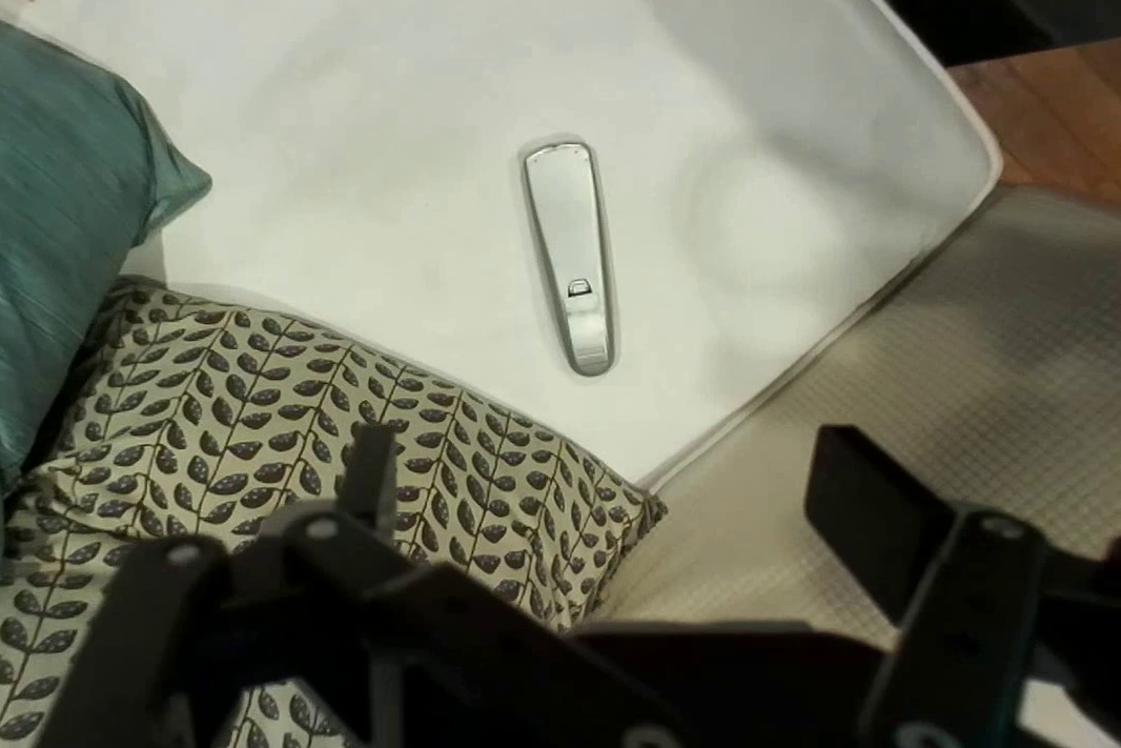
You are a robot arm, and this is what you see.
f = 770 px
What's the grasp width for the remote control (centimetres)?
About 4.5 centimetres.
What is the longest dimension of the remote control (centimetres)?
About 16.7 centimetres.
Give the depth of the leaf-patterned pillow relative to the camera. I need it in centimetres.
About 49.3 centimetres.
